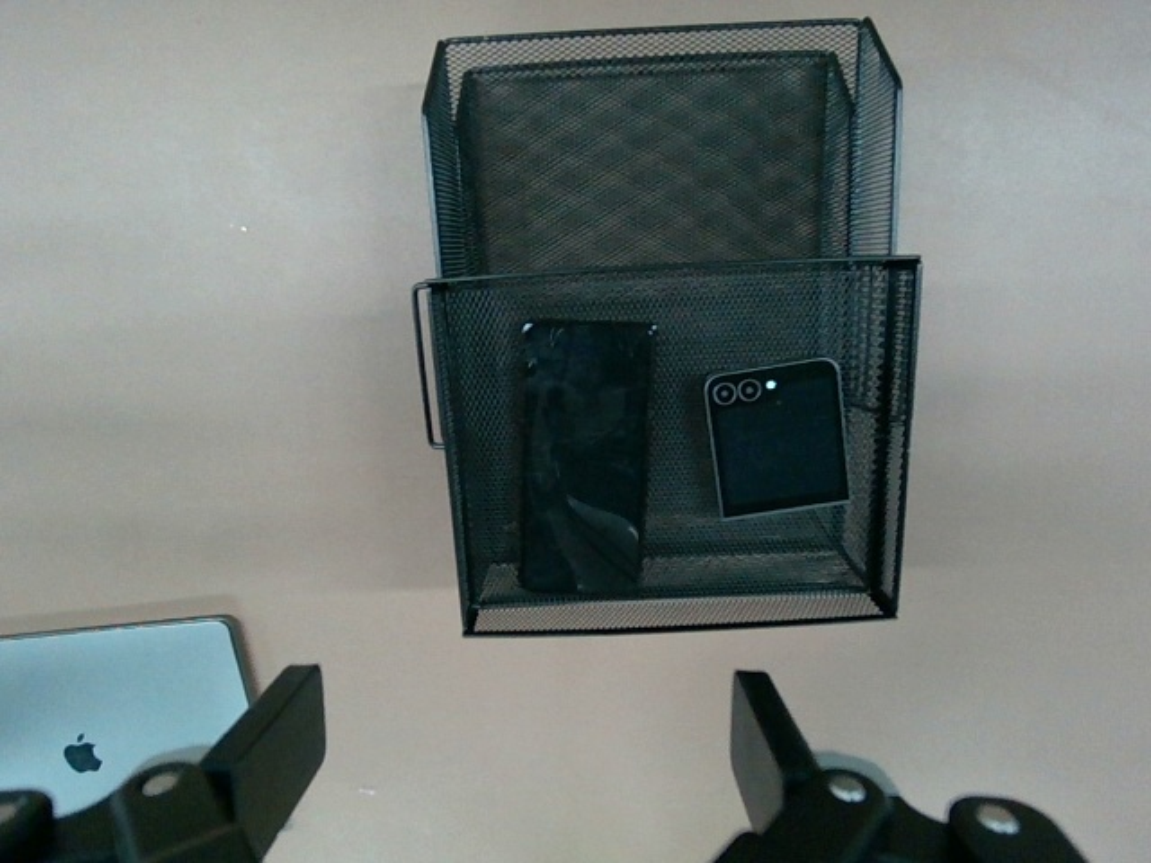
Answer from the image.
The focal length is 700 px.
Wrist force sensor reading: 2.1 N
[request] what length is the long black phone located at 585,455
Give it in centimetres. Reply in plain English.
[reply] around 15.2 cm
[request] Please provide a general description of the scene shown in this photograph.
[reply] A black wire mesh organiser with two compartments rests on a plain, light-coloured surface, and two dark devices lie in its nearer compartment. A silver device bearing an apple-shaped logo is partly visible at the lower left. The two black jaws of a gripper extend into view from the bottom edge.
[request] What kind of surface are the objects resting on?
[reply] The objects are resting on a plain, light beige surface.
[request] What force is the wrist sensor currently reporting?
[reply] The wrist sensor is reporting a force of 2.1 N.
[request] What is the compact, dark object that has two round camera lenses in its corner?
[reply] It is a compact mobile phone, apparently a folded flip phone.
